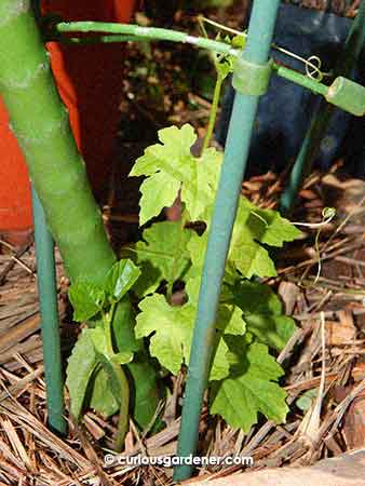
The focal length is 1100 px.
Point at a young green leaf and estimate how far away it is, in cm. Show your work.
Location: (176, 174)
Edges: (143, 224), (195, 135)
Span in pixels = sqrt((195 - 143)**2 + (224 - 135)**2) = 103 px
True span ~ 5.4 cm
Depth = focal length * true span / span in pixels = 1100 * 5.4 / 103 = 57.7 cm
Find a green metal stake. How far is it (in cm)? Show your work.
Location: (49, 318)
Edges: (34, 190), (59, 432)
Span in pixels = sqrt((59 - 34)**2 + (432 - 190)**2) = 243 px
True span ~ 13.9 cm
Depth = focal length * true span / span in pixels = 1100 * 13.9 / 243 = 62.9 cm
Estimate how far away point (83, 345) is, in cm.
64.4
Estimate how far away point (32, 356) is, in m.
0.717
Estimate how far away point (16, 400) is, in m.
0.689
